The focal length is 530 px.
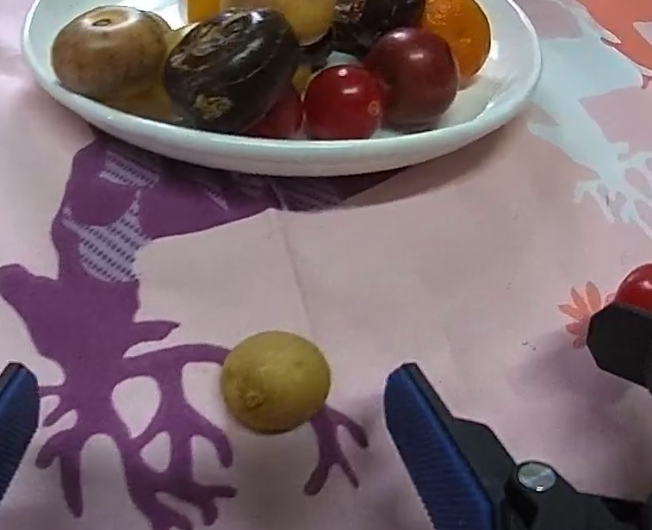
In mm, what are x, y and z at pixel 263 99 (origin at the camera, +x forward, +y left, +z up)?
(155, 18, 50)

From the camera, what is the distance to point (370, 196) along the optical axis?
19.6cm

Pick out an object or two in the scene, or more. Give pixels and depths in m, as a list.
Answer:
- small yellow-brown fruit (277,383): 0.124 m

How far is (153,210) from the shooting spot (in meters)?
0.178

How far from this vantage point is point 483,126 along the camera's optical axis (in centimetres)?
17.8

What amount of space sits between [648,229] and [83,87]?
0.778 ft

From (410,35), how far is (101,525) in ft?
0.642

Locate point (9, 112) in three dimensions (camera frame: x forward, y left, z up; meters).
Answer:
(0.203, 0.142, 0.069)

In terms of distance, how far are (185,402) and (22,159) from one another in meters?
0.125

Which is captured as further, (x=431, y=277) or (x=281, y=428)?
(x=431, y=277)

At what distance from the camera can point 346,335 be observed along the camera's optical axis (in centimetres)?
16.0

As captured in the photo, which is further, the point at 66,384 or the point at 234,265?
the point at 234,265

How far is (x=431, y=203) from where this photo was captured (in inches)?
7.82

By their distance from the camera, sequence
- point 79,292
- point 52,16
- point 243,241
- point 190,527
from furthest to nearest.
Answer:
point 52,16 → point 243,241 → point 79,292 → point 190,527

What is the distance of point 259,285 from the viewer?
0.167 m

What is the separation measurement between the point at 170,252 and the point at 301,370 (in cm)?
7.1

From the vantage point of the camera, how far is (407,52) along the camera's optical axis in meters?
0.191

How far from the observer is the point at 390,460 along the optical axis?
0.455 ft
